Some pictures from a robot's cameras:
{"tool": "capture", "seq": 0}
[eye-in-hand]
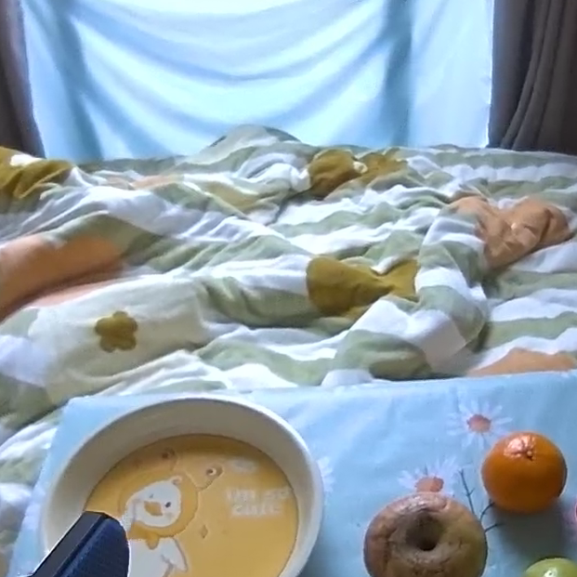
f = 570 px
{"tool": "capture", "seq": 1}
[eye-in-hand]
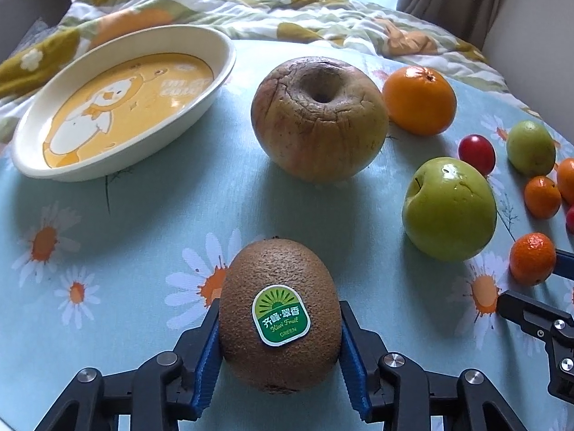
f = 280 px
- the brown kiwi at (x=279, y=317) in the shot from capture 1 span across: 4.4 centimetres
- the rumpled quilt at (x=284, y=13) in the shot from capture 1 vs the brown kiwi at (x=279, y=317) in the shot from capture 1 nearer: the brown kiwi
